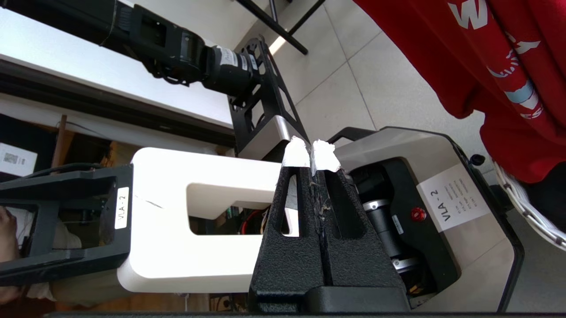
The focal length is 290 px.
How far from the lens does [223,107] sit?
1.470 metres

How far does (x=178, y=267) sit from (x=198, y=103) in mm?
1215

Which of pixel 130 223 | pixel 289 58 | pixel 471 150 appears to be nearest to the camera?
pixel 130 223

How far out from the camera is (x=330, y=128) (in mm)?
1152

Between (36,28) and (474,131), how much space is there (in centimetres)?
146.1

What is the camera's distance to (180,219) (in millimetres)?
291

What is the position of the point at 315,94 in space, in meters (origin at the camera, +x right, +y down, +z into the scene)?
(0.135, -0.282, 1.257)

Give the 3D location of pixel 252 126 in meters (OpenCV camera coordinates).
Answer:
(-0.068, -0.069, 0.607)

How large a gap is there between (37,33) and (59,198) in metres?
1.072

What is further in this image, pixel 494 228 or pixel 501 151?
pixel 494 228

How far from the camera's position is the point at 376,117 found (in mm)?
1004

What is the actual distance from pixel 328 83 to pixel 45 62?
1038 millimetres

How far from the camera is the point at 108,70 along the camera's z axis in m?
1.131

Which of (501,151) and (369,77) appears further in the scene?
(369,77)

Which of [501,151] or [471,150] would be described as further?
[471,150]

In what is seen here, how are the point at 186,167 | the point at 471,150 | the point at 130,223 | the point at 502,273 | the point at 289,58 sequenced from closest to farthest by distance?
the point at 130,223, the point at 186,167, the point at 502,273, the point at 471,150, the point at 289,58

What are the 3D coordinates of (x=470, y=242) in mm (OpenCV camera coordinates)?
(333, 149, 508)

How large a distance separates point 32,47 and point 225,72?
89.2 cm

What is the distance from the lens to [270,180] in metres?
0.395

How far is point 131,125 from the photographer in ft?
4.324

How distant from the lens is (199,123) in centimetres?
138.6

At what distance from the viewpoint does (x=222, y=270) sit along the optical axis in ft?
0.945

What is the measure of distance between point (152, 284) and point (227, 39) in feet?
5.364
